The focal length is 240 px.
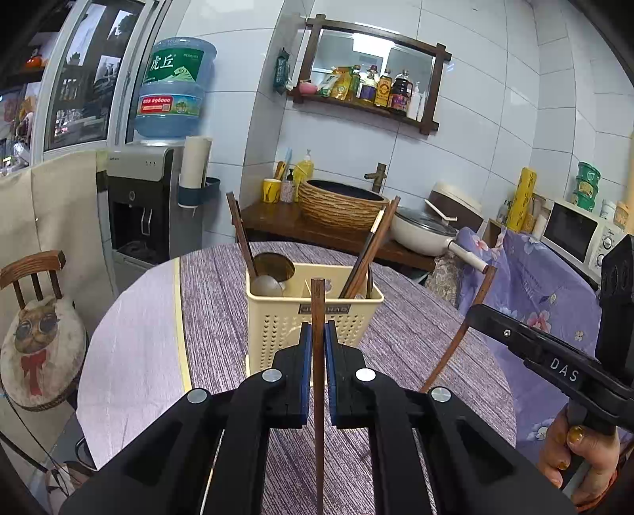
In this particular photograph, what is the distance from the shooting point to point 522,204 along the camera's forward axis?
88.8cm

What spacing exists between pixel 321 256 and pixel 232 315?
34.5cm

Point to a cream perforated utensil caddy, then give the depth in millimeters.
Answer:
(277,326), 230 millimeters

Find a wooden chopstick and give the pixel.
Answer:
(317,301)

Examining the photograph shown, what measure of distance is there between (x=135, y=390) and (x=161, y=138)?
0.780 m

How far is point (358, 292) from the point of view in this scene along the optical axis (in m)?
0.298

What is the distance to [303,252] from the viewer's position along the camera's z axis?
0.674m

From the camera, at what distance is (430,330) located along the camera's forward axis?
46.8cm

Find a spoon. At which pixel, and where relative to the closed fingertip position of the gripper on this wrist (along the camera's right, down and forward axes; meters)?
(264, 283), offset (-0.055, -0.016, 0.117)

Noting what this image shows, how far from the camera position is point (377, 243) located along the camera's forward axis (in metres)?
0.294

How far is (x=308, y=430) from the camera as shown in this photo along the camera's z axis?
240 millimetres

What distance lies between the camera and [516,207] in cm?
92.3

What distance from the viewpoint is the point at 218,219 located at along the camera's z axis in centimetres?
93.1

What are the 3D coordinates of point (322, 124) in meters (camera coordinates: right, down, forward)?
(0.022, -0.709, 1.076)

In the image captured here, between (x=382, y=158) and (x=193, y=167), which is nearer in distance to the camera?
(x=193, y=167)

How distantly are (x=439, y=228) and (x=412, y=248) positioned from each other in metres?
0.128

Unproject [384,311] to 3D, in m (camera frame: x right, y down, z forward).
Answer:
(0.141, 0.098, 0.497)

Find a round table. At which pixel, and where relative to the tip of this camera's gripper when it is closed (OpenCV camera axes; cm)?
(416,337), offset (19.6, 10.6, 30.8)

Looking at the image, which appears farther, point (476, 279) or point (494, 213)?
point (494, 213)

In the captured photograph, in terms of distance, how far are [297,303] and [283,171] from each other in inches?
41.59

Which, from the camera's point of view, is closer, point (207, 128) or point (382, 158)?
point (207, 128)
